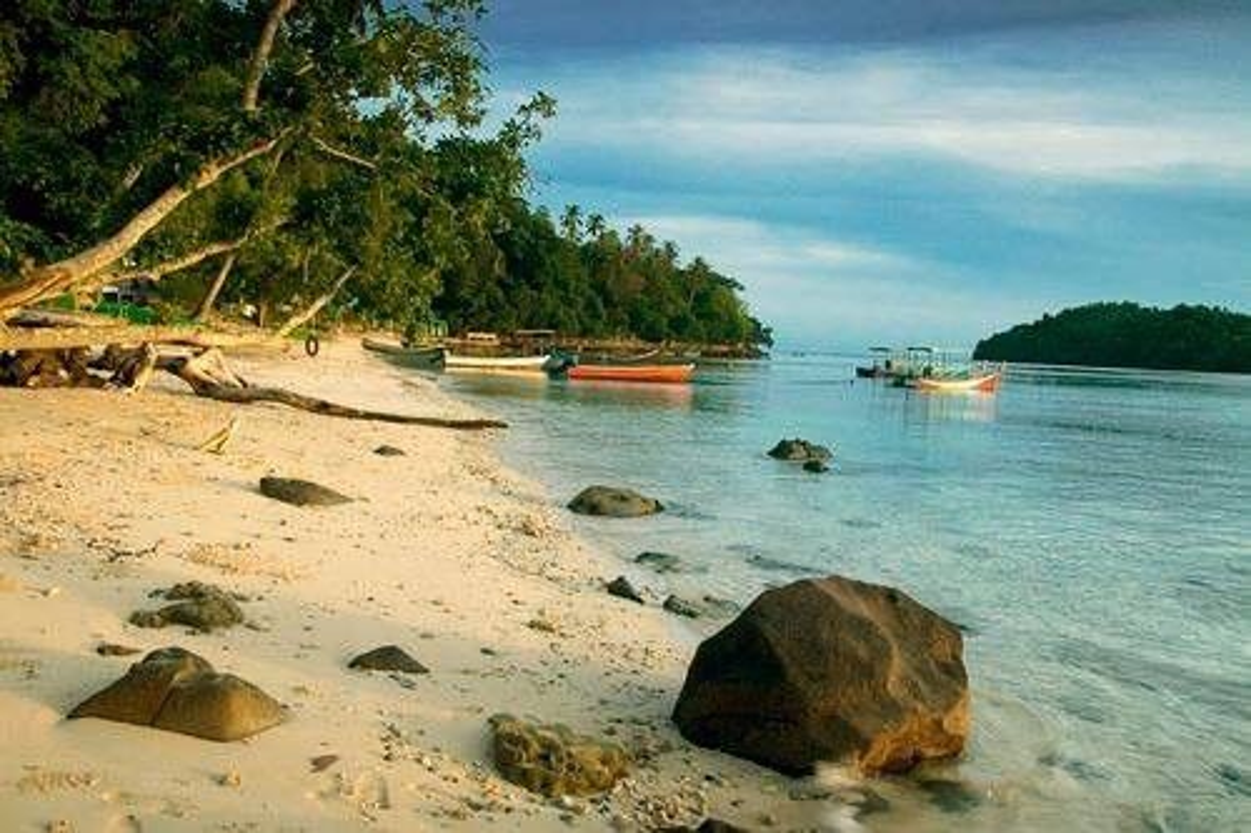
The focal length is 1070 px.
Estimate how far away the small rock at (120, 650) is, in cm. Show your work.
Edge pixels: (95, 648), (140, 649)
Real size ≈ 27.0 cm
Size in the image = sqrt((140 - 95)^2 + (649 - 648)^2) = 45 px
Depth = focal length * real size / size in the image = 1070 * 27.0 / 45 = 642.0 cm
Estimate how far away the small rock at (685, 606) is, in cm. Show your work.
Edge pixels: (664, 600), (702, 614)
Real size ≈ 41.6 cm
Size in the image = sqrt((702 - 664)^2 + (614 - 600)^2) = 40 px
Depth = focal length * real size / size in the image = 1070 * 41.6 / 40 = 1112.8 cm
